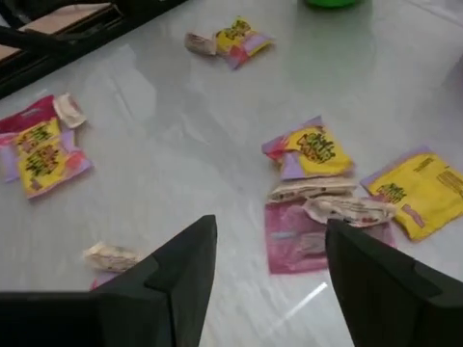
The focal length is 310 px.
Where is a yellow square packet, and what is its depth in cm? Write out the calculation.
Position in the image: (434, 196)
Edge pixels: (397, 160), (451, 220)
Size in the image = sqrt((451 - 397)**2 + (220 - 160)**2) = 81 px
Actual size ~ 7.2 cm
Distance = focal length * actual size / size in the image = 310 * 7.2 / 81 = 27.6 cm
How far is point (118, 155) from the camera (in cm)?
37.3
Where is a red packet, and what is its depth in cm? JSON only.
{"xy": [38, 112], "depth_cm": 42.3}
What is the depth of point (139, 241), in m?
0.309
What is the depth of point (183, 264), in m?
0.069
